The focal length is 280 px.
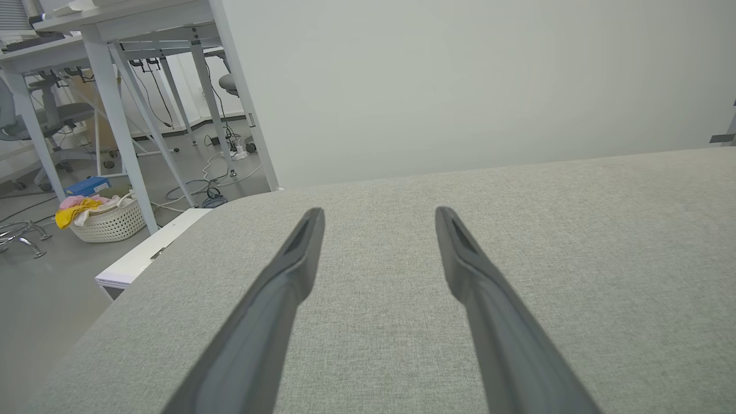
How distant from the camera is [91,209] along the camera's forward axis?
3.561 feet

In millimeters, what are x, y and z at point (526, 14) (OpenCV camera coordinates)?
(320, -367, 552)

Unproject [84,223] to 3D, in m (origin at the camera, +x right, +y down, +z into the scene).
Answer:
(-1.147, 0.110, 1.082)

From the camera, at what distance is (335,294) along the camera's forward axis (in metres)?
0.27

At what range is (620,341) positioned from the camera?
0.20 m

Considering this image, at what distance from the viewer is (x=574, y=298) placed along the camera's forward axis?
233 mm

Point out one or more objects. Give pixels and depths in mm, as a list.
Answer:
- laundry basket (106, 221): 1102 mm

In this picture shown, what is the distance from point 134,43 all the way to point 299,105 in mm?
1029

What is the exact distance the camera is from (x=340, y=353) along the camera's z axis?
0.737 ft

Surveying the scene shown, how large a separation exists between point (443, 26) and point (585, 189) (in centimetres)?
42.2

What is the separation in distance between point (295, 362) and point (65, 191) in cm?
172.6

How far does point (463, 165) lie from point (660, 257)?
19.51 inches

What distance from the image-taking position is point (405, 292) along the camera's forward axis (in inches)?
10.36

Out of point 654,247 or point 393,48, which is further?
point 393,48

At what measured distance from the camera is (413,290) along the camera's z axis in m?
0.27

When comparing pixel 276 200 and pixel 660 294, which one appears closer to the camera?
pixel 660 294

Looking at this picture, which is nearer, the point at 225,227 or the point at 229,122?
the point at 225,227

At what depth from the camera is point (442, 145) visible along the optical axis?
2.314 feet
